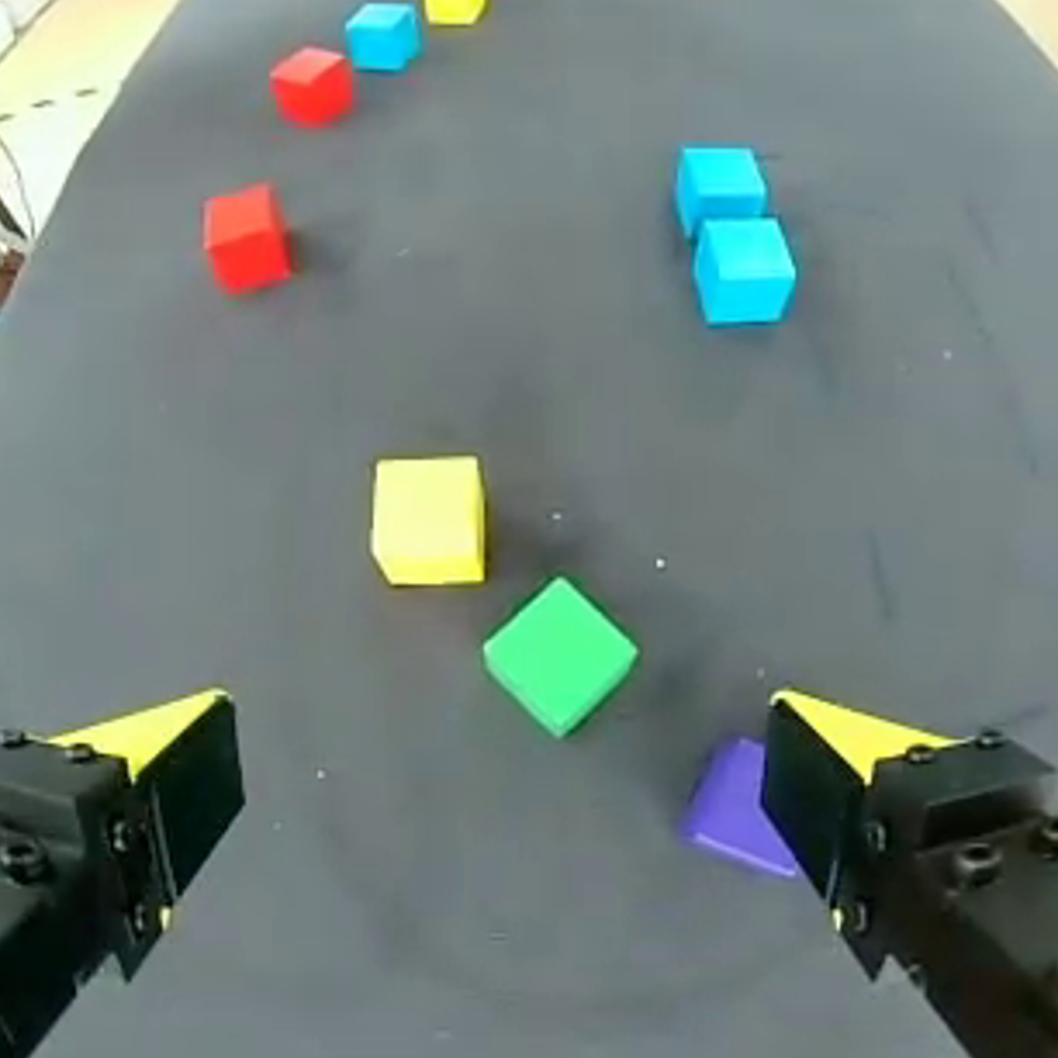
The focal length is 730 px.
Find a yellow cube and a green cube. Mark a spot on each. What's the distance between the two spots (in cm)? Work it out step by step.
Yellow cube: pixel (423, 492), depth ≈ 21.1 cm
Green cube: pixel (561, 655), depth ≈ 18.8 cm
Difference across the image ≈ 5.7 cm
Depth difference = 21.1 − 18.8 = 2.3 cm
Distance = √(difference across the image² + depth difference²) = √(5.7² + 2.3²) = 6.1 cm
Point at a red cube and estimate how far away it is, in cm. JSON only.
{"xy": [316, 91], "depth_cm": 33.2}
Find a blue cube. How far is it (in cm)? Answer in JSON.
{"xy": [748, 267], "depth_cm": 25.1}
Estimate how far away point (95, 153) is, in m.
0.360
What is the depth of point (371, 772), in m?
0.201
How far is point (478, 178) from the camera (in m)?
0.321
